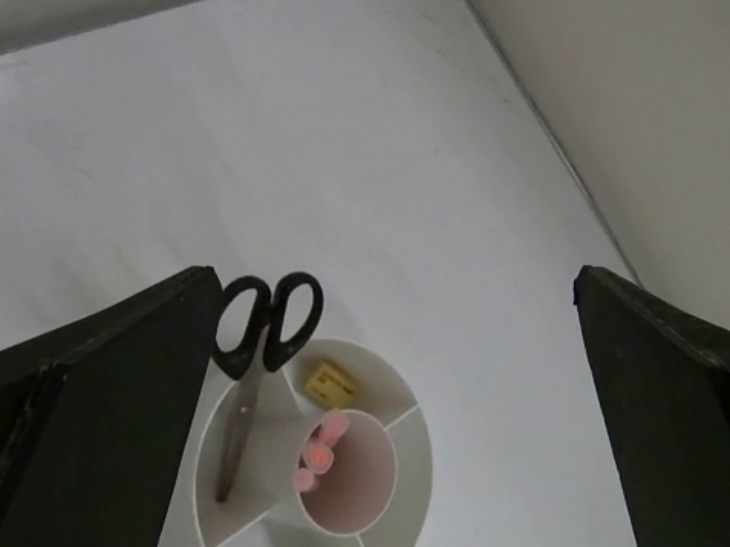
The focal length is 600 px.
Operator: width check, the small tan eraser vs 2 centimetres: is it wider
(Y/N)
Robot: Y
